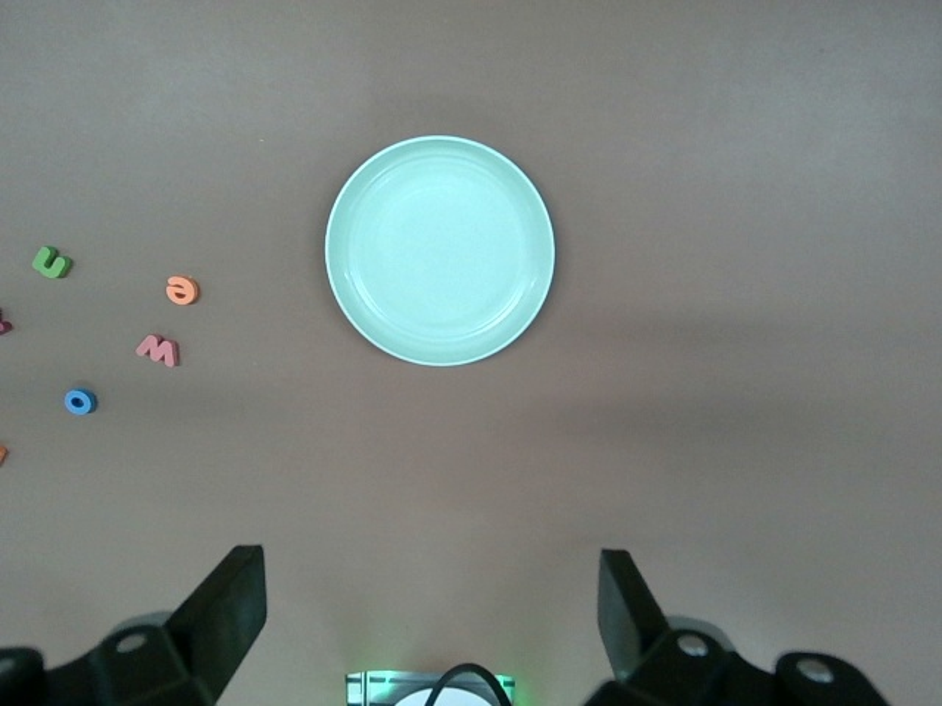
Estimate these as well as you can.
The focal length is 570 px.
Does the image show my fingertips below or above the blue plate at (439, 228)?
below

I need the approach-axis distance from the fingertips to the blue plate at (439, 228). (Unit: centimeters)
36.1 centimetres

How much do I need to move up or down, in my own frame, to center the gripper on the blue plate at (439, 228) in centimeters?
13.2 centimetres up

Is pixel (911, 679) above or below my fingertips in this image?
below

